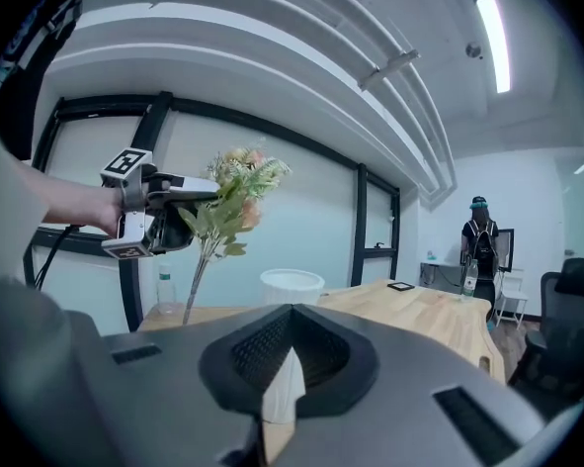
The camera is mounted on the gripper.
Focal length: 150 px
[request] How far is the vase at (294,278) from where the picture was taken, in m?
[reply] 0.188m
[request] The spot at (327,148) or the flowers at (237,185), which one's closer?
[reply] the flowers at (237,185)
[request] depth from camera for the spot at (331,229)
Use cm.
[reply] 125.5cm
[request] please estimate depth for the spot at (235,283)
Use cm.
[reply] 88.0cm
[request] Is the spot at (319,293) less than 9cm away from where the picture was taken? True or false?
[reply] false
